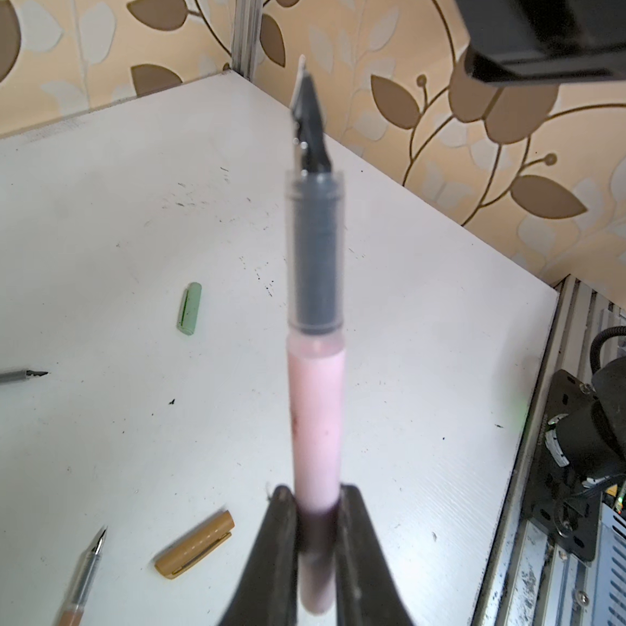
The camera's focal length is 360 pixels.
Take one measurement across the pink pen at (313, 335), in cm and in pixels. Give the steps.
True size ≈ 1.1 cm
Opposite edges: (289, 335), (342, 335)
Size in the image = 342 - 289 = 53 px
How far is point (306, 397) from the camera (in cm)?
7.5
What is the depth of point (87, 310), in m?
0.35
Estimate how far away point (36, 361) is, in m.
0.32
